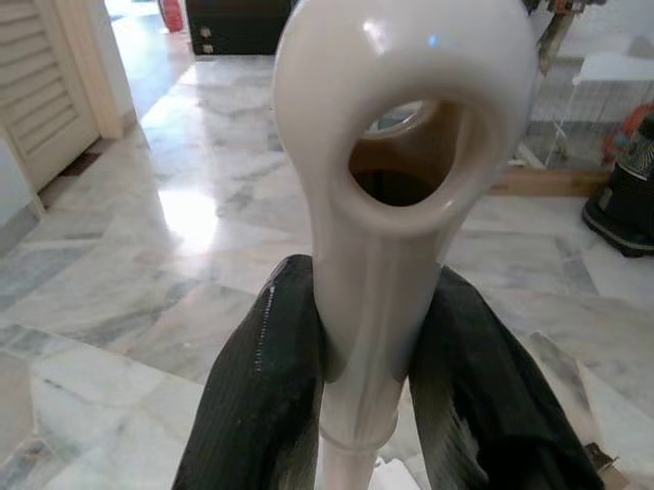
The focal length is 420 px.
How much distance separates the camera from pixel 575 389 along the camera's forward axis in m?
0.989

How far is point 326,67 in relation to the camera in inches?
2.41

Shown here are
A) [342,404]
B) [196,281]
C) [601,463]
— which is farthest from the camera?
[196,281]

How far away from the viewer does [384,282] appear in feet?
0.208

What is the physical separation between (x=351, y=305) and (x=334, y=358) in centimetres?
1.7

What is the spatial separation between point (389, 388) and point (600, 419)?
109.0 centimetres

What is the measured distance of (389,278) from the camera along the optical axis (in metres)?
0.063

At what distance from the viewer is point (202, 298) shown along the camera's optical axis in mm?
1216

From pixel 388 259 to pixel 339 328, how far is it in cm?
1.9

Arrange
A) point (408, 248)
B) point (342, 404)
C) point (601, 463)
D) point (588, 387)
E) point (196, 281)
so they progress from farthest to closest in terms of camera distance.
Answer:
point (196, 281) → point (588, 387) → point (601, 463) → point (342, 404) → point (408, 248)

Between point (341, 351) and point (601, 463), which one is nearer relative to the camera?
point (341, 351)

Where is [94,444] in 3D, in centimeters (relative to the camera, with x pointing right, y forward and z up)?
(-49.7, 87.2, -42.1)

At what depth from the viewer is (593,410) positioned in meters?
0.946

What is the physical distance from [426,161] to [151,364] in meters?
1.107

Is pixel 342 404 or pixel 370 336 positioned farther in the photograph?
pixel 342 404

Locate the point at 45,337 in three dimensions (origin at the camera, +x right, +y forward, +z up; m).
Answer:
(-0.751, 1.092, -0.245)

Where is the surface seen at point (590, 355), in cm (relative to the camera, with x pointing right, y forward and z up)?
(66.4, 106.7, -28.6)

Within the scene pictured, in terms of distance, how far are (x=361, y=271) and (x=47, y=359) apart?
1.238 meters

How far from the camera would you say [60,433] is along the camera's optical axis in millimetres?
891

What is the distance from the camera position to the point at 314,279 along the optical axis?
0.241ft

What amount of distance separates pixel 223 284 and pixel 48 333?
1.533 ft

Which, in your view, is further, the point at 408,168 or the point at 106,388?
the point at 106,388

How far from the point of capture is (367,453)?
11.8 centimetres
